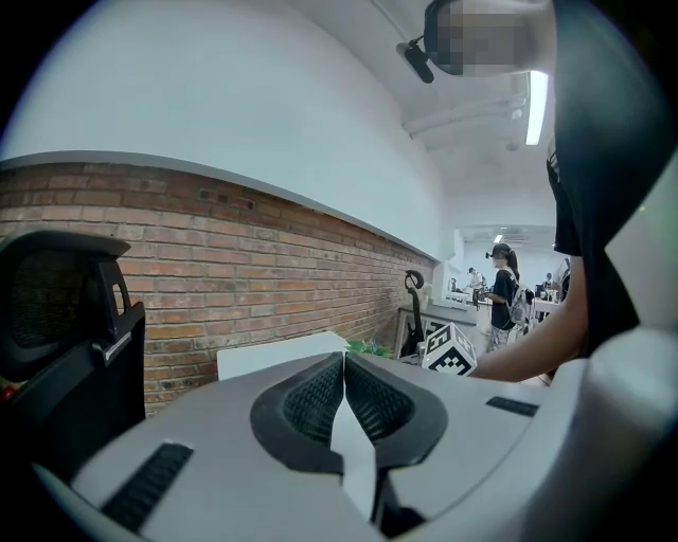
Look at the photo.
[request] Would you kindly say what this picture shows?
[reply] This is a wide-angle view past a gripper's dark jaws into an indoor room with a brick wall on the left and people on the right.
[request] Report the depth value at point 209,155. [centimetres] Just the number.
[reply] 36.8
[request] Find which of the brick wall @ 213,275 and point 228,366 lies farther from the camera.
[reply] brick wall @ 213,275
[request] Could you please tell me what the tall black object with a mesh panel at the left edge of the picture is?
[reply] It appears to be a black office chair.
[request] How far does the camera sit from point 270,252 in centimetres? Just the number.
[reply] 70.0
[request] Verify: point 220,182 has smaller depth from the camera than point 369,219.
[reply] yes
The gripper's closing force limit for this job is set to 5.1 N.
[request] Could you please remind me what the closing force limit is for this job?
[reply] The closing force limit is 5.1 N.
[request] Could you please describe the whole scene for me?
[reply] A fisheye camera looks out over a gripper with dark, textured jaws in an indoor room. A brick wall with a white section above it runs along the left, with a black chair in front of it. On the right, a person in dark clothing stands close by, and other people can be seen further back in a brightly lit work area.
